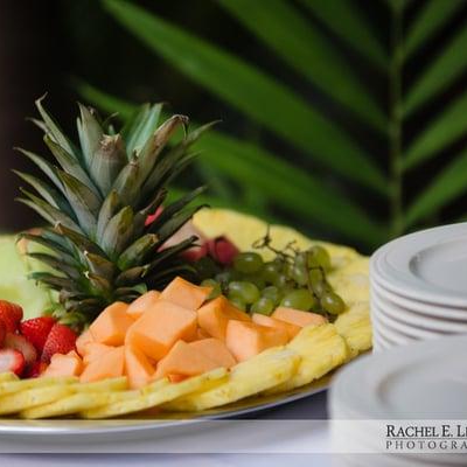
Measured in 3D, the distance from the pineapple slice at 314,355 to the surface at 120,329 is 13 centimetres.
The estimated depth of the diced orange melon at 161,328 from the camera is 96 centimetres.
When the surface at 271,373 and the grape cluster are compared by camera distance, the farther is the grape cluster.
